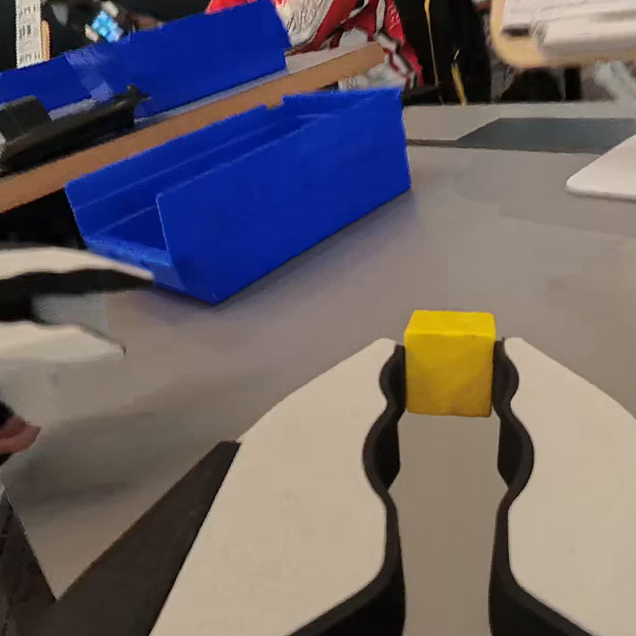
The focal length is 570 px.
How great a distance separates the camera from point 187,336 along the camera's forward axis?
507 millimetres

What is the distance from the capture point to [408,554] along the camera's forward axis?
23.3 cm

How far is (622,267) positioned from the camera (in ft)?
1.209

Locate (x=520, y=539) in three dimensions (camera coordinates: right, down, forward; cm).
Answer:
(2.8, 3.0, 6.9)

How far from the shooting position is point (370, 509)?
7.9 centimetres

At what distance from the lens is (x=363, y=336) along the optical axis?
410 millimetres

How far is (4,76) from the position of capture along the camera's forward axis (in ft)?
5.568

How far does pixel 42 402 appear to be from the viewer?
0.326 m

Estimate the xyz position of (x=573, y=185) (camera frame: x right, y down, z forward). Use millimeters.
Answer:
(243, -121, 505)

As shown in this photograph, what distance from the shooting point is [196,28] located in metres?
0.984

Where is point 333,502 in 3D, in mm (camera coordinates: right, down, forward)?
(3, 28, 81)

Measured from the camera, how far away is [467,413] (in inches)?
4.90
